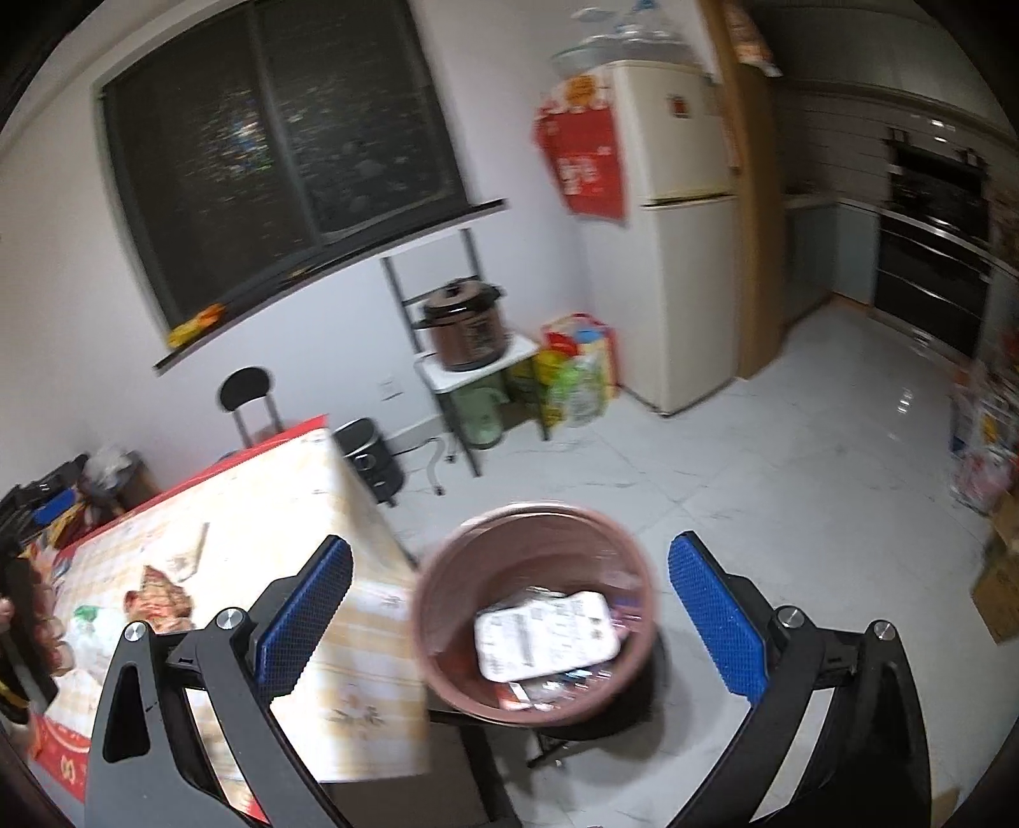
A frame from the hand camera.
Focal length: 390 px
> If I'm setting the brown pressure cooker down, will it need more room than the white printed wrapper?
Yes
> Does the white printed wrapper fail to be nearer the lens than the brown pressure cooker?
No
